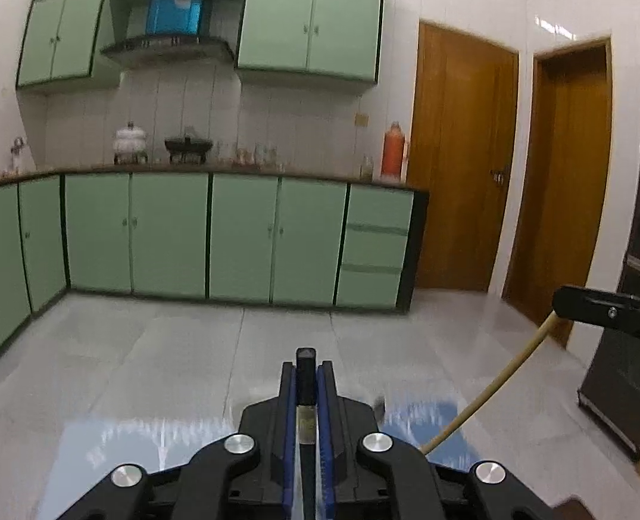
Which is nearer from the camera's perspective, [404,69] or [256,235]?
[256,235]

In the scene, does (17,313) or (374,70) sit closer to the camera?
(17,313)

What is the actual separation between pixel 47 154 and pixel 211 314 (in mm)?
1824

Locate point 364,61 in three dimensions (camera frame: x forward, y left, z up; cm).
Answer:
(181.7, -25.4, 110.8)

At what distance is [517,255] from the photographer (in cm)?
257.9

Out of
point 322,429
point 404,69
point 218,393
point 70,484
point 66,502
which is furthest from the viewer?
point 404,69

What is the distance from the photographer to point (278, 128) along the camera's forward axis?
7.505ft

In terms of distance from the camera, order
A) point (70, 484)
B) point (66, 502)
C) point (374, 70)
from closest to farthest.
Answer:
1. point (66, 502)
2. point (70, 484)
3. point (374, 70)

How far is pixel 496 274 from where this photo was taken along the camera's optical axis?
2742mm

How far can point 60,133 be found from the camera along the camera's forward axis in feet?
6.79

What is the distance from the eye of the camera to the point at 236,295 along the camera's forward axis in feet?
6.66

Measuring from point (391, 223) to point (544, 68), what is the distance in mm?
1886

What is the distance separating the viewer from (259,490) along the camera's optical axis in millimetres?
67

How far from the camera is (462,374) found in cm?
158.6

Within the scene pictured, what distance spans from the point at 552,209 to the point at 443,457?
2566mm

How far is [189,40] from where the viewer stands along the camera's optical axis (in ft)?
5.46

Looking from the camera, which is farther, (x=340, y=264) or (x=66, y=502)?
(x=340, y=264)

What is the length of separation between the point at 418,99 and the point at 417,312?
4.787 ft

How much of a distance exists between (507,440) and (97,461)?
134.3cm

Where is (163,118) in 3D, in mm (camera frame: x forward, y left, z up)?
(2167, 1039, 967)

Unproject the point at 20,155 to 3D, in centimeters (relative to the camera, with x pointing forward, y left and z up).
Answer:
(170.4, 192.6, 71.2)

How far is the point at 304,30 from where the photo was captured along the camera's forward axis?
1.73m

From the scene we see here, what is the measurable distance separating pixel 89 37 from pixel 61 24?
28.2 cm
